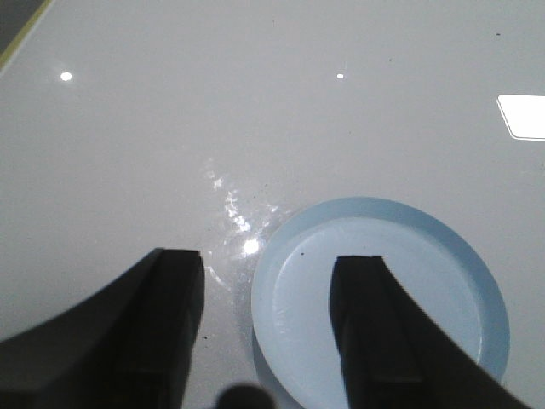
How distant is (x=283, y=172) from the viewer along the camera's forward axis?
1.333ft

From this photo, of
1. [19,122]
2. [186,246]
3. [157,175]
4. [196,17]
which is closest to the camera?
[186,246]

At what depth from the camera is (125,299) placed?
0.088m

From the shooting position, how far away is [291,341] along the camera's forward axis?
30.5 cm

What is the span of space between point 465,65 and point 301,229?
32.1 centimetres

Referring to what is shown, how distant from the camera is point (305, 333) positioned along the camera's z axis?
0.308 meters

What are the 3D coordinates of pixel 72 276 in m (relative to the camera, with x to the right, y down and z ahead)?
(-0.160, 0.072, 0.335)

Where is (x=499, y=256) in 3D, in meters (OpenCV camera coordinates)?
(0.189, 0.060, 0.352)

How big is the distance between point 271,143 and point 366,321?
351 mm

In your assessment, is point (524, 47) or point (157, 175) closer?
point (157, 175)

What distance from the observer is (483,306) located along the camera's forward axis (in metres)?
0.323

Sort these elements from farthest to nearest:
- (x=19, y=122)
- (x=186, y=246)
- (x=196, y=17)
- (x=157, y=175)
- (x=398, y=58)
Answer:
(x=196, y=17) → (x=398, y=58) → (x=19, y=122) → (x=157, y=175) → (x=186, y=246)

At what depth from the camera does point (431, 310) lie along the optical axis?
32.2 centimetres

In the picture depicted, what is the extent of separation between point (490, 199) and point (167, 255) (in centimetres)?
36.0

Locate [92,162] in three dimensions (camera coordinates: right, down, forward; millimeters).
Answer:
(-178, -23, 412)

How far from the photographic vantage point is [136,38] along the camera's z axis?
548 millimetres

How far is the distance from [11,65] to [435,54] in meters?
0.523

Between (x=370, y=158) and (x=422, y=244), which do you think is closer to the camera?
(x=422, y=244)

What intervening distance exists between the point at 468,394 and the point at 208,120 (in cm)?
41.1

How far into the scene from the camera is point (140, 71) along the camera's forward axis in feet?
1.655

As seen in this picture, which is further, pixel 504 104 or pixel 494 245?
pixel 504 104

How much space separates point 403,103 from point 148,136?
0.924ft

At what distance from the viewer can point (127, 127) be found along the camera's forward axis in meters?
0.444
